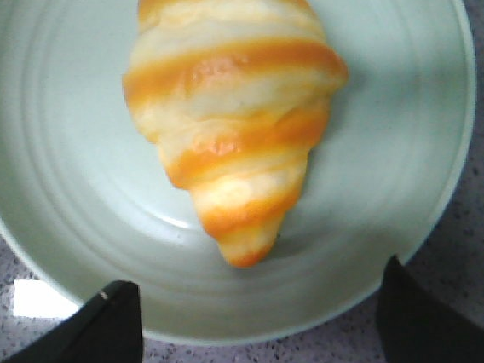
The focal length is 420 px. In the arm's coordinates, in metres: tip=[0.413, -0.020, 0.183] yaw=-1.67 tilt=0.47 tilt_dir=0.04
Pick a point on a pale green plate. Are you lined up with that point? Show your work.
Pale green plate: at (77, 194)
Spot straight below the gripper: (264, 289)
Error right in the image ≈ -0.076 m
Error up in the image ≈ 0.040 m
Image right, in the arm's axes = (cos(yaw), sin(yaw)) = (cos(-1.67), sin(-1.67)) = (-0.099, -0.995)
Image up, in the arm's axes = (-sin(yaw), cos(yaw)) = (0.995, -0.099)
Move = error right × image right + error up × image up = -0.076 × (-0.099, -0.995) + 0.040 × (0.995, -0.099) = (0.047, 0.072) m
New position = tip + move = (0.413, -0.020) + (0.047, 0.072) = (0.460, 0.052) m
Distance to move = √(0.047² + 0.072²) = 0.086 m
Lined up (within 0.02 m)? 0.086 ≥ 0.02, so no
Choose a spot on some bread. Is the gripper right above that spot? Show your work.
Bread: at (231, 80)
Spot straight below the gripper: (264, 289)
Error right in the image ≈ -0.006 m
Error up in the image ≈ 0.070 m
Image right, in the arm's axes = (cos(yaw), sin(yaw)) = (cos(-1.67), sin(-1.67)) = (-0.099, -0.995)
Image up, in the arm's axes = (-sin(yaw), cos(yaw)) = (0.995, -0.099)
Move = error right × image right + error up × image up = -0.006 × (-0.099, -0.995) + 0.070 × (0.995, -0.099) = (0.070, -0.001) m
New position = tip + move = (0.413, -0.020) + (0.070, -0.001) = (0.483, -0.021) m
Distance to move = √(0.070² + (-0.001)²) = 0.070 m
Lined up (within 0.02 m)? 0.070 ≥ 0.02, so no
